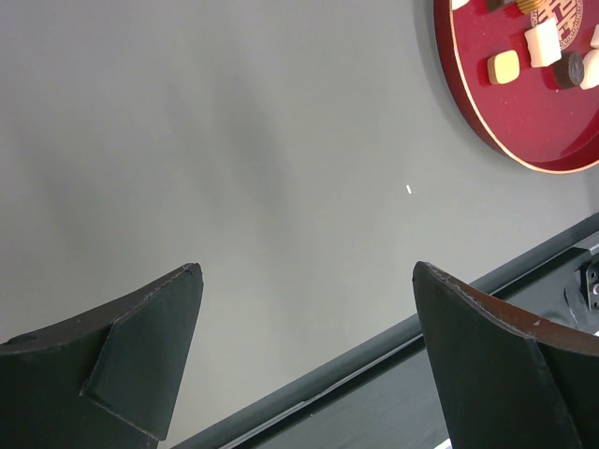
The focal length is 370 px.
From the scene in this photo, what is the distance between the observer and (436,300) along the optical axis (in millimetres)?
122

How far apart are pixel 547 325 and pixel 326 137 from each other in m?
0.22

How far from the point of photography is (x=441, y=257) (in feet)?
1.15

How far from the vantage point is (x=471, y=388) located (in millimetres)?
96

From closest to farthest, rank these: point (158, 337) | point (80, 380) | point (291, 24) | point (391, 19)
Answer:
point (80, 380) < point (158, 337) < point (291, 24) < point (391, 19)

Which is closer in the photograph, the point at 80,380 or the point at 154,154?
the point at 80,380

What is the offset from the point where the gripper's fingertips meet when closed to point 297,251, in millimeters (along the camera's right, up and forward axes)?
(-7, -2, 141)

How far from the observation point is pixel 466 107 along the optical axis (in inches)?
12.11

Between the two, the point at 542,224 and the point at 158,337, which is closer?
the point at 158,337

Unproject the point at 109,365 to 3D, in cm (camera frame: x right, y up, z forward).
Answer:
(-4.4, -3.1, 8.1)

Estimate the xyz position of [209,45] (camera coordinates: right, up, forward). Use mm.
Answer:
(-63, 119, 240)

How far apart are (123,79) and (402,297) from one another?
283 millimetres

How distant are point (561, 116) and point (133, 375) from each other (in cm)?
44.0

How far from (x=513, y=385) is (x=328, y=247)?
226mm

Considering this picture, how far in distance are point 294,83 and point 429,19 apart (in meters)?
0.13

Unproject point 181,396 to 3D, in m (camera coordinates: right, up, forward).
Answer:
(-0.094, -0.130, 0.276)

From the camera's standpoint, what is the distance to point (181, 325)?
125 millimetres

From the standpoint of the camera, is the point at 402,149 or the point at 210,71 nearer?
the point at 210,71

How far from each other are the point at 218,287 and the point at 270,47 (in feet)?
0.58

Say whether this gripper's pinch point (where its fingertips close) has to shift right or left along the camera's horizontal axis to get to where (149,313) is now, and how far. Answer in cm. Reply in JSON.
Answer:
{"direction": "left", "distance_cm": 4.4}

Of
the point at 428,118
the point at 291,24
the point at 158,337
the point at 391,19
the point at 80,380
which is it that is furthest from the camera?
the point at 428,118

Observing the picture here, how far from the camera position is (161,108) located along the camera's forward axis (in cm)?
23.6

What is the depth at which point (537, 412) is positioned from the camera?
68 millimetres

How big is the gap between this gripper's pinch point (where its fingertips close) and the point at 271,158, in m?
0.14

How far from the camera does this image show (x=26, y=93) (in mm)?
209

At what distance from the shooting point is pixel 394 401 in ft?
1.16

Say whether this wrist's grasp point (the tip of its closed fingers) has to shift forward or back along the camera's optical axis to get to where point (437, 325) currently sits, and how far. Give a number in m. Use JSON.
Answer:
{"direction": "back", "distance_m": 0.028}
